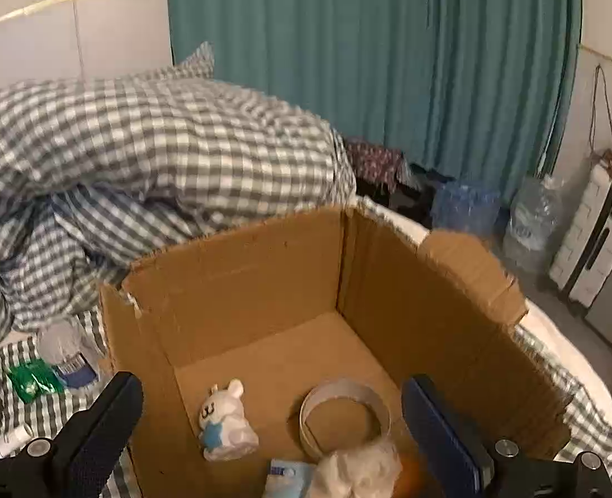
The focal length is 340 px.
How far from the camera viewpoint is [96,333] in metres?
0.38

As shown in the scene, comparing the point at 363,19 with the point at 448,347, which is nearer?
the point at 448,347

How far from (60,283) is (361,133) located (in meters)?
1.88

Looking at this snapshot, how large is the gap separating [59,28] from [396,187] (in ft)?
6.18

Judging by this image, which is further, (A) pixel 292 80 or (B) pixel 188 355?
(A) pixel 292 80

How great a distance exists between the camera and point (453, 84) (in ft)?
6.16

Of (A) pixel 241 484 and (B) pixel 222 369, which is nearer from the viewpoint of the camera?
(A) pixel 241 484

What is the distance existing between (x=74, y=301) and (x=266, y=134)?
332mm

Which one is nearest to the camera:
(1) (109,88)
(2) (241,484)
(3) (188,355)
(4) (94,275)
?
(2) (241,484)

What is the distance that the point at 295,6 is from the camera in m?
1.30

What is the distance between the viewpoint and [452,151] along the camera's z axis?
210.9cm

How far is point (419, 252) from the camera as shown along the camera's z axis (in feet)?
0.91

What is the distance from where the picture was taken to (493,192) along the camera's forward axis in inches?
67.40

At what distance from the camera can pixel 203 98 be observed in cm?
32.8

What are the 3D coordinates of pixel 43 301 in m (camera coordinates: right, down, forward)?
(-0.357, 0.065, 0.369)

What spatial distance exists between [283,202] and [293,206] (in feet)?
0.04

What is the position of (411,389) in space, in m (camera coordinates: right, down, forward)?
(0.035, 0.045, 0.102)

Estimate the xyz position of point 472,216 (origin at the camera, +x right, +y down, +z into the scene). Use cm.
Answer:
(84.1, -17.8, 159.6)

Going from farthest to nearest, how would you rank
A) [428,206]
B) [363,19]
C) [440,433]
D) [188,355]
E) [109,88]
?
1. [428,206]
2. [363,19]
3. [188,355]
4. [109,88]
5. [440,433]

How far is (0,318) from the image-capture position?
347 mm

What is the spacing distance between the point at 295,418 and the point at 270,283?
0.14 m

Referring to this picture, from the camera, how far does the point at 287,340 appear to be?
1.262ft

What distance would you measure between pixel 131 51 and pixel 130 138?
1043 mm
